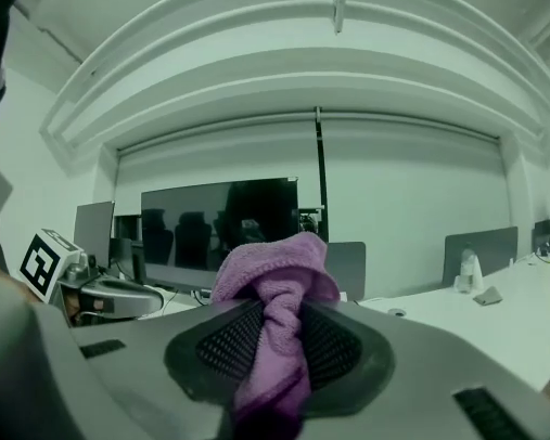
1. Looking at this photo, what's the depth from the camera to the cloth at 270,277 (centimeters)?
I'd estimate 10.0 cm.
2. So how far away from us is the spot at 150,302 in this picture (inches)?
The spot at 150,302 sits about 6.9 in away.
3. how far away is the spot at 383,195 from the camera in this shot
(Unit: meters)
Maybe 0.807 m.
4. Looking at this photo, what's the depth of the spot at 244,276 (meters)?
It's 0.100 m away.
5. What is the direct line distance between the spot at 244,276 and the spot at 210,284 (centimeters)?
My estimate is 48.4 cm.
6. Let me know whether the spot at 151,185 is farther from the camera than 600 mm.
Yes
